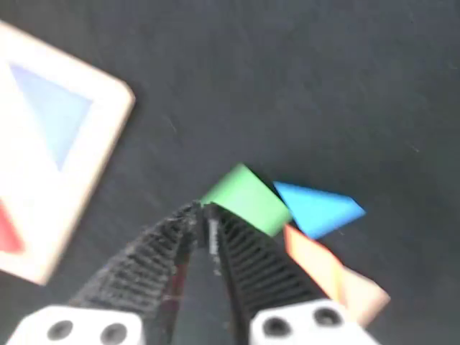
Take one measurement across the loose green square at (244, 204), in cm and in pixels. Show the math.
Real size: about 4.6 cm
Opposite edges: (220, 181), (274, 234)
Size in the image = sqrt((274 - 220)^2 + (234 - 181)^2) = 76 px
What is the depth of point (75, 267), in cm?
18.8
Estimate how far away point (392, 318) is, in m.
0.220
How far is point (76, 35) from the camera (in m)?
0.160
